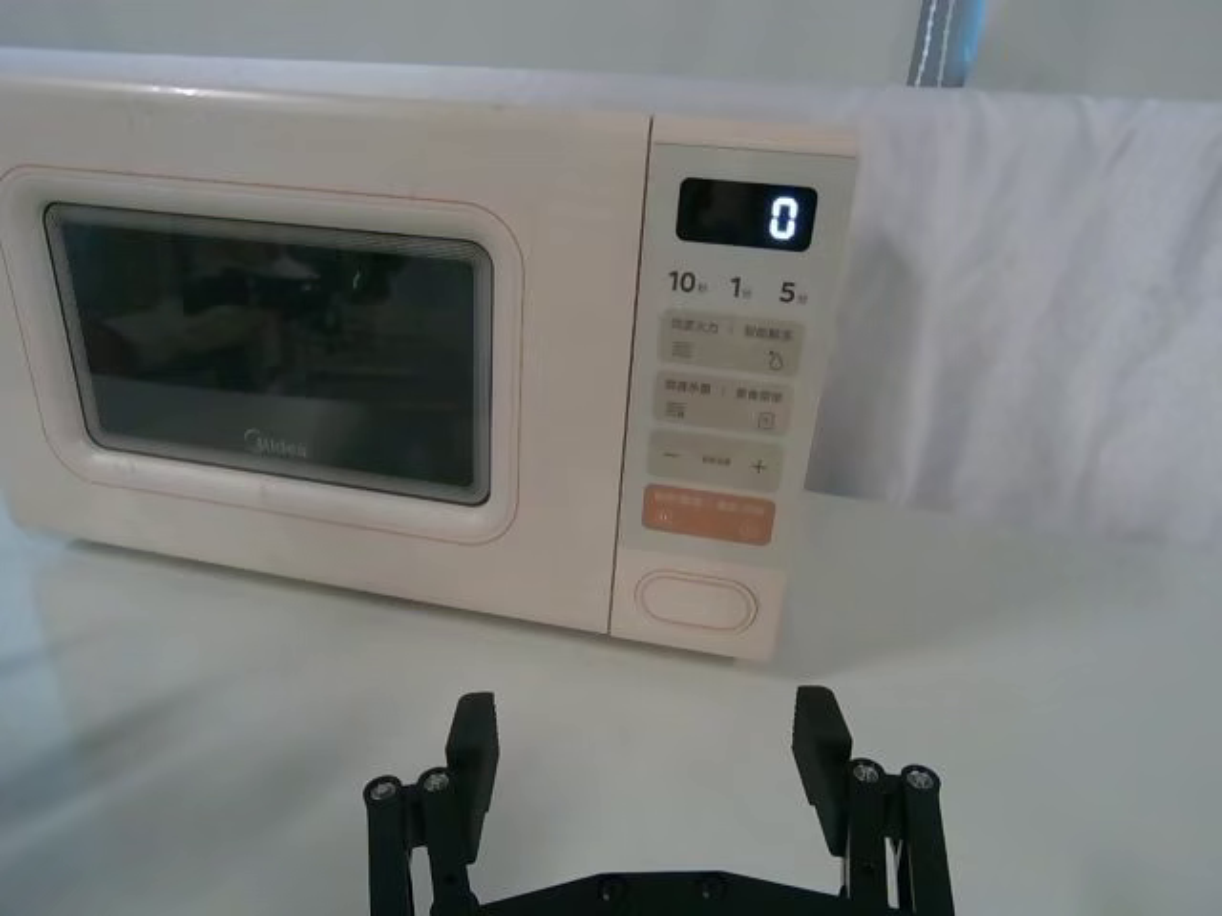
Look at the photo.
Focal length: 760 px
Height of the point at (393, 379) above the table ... 132 mm
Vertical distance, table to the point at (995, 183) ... 237 mm
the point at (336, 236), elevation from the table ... 195 mm
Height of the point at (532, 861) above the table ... 0 mm
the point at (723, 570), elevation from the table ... 62 mm
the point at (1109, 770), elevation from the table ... 0 mm
